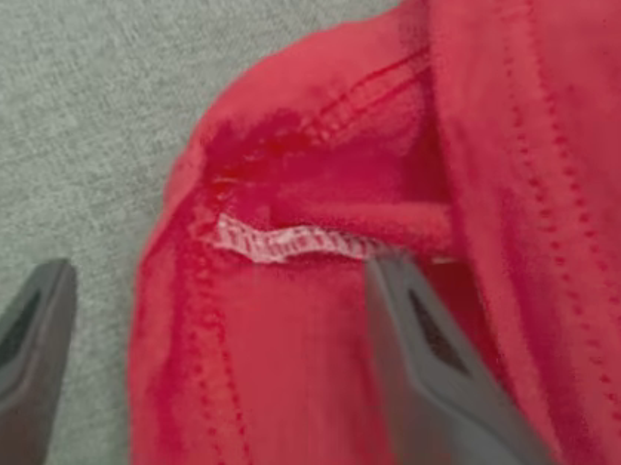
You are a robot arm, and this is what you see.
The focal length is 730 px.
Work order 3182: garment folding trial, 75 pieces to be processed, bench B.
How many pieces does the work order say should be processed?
75 pieces

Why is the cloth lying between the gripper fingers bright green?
The cloth isn't green; it's red.

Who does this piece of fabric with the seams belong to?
I can't tell who owns it from the photo.

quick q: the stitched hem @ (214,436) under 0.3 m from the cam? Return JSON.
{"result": true}

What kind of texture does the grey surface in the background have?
A woven, fabric-like texture

